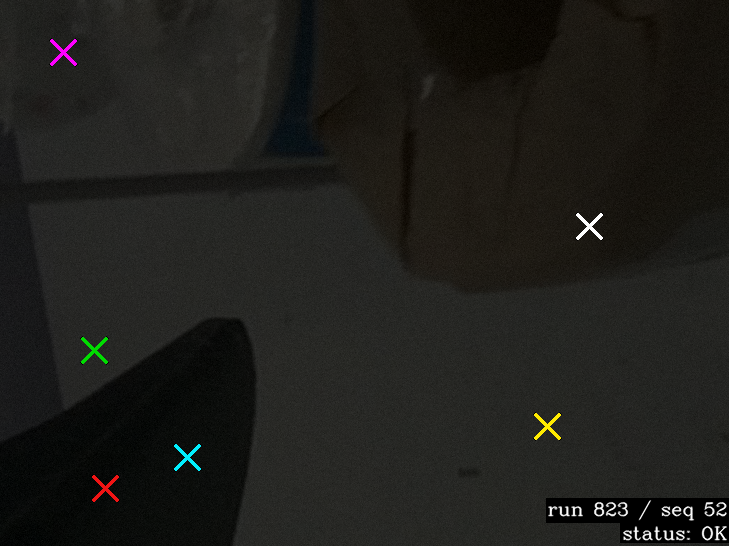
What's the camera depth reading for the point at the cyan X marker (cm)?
12 centimetres

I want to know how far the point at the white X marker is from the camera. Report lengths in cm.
17 centimetres

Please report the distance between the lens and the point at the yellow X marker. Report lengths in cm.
38 centimetres

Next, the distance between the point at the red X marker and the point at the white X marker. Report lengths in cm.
9 centimetres

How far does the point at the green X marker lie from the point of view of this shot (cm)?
70 centimetres

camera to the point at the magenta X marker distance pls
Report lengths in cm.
55 centimetres

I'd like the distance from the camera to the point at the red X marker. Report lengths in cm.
10 centimetres

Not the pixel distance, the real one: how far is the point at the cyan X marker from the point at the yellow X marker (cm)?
27 centimetres

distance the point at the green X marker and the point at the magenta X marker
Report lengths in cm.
20 centimetres

